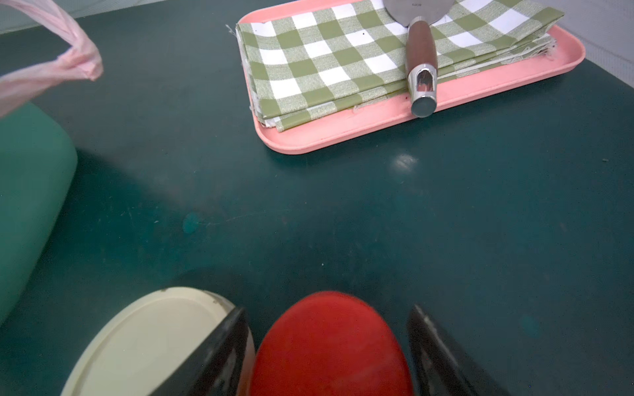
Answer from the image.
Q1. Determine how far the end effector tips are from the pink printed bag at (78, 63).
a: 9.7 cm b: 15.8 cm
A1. b

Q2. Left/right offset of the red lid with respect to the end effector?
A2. right by 0.1 cm

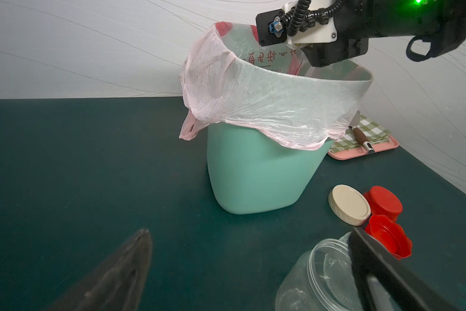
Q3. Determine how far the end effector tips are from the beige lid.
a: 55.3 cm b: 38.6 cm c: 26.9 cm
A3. b

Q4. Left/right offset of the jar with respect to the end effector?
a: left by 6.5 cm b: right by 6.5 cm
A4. b

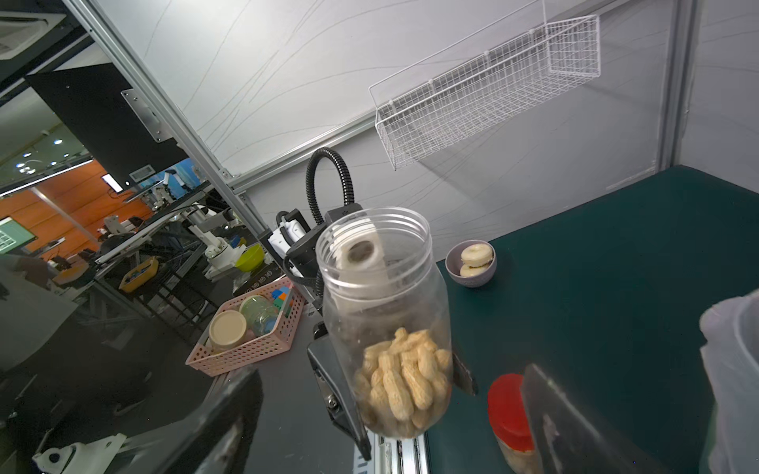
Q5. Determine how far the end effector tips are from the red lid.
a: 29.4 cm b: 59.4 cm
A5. a

